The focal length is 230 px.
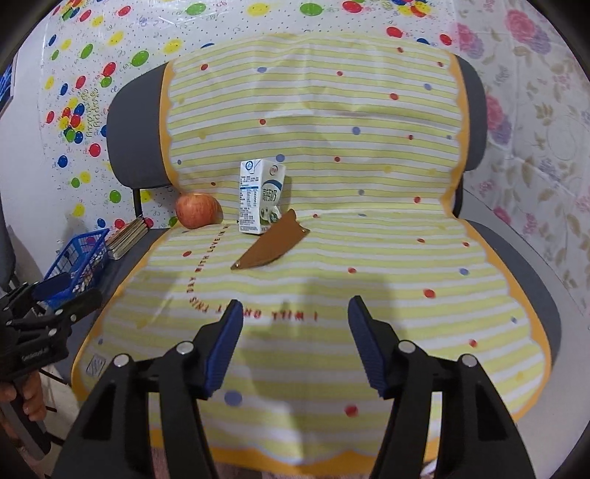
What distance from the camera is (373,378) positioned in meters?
0.068

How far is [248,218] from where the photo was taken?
0.317 meters

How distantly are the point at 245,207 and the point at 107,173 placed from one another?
531 millimetres

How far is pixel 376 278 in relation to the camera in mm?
251

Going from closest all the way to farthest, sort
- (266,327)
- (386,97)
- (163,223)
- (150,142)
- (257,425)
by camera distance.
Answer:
(257,425), (266,327), (386,97), (150,142), (163,223)

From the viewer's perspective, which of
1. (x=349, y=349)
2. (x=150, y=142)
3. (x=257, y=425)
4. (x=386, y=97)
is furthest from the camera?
(x=150, y=142)

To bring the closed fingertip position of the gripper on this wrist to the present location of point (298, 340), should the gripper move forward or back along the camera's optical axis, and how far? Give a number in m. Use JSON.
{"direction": "forward", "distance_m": 0.060}

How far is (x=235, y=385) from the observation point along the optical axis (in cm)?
16.1

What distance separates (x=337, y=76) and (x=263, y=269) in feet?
1.073

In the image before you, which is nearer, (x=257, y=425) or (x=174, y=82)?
(x=257, y=425)

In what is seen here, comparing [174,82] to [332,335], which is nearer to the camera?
[332,335]

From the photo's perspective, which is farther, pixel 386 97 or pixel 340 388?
pixel 386 97

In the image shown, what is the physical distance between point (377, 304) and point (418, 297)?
5.2 centimetres

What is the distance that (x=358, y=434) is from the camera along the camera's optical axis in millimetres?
127

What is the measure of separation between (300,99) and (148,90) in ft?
1.057

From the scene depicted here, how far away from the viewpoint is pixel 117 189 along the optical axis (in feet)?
1.672

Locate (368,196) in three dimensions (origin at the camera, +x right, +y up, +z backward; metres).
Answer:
(0.141, 0.098, -0.408)

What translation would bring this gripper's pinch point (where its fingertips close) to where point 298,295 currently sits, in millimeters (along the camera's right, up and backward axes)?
(3, -11, -100)

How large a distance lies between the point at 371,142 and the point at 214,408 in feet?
1.360

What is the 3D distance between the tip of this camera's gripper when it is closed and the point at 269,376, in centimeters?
8.2

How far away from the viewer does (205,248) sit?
0.328 meters

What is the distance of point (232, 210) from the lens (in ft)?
1.387

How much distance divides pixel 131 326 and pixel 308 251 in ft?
0.809

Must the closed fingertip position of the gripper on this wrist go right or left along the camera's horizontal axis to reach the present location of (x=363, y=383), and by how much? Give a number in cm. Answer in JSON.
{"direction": "right", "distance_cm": 5.5}

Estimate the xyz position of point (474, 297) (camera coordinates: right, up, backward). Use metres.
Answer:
(0.217, -0.059, -0.206)

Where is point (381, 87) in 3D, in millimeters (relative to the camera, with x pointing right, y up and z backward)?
(147, 272, -290)

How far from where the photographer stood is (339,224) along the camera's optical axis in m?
0.356
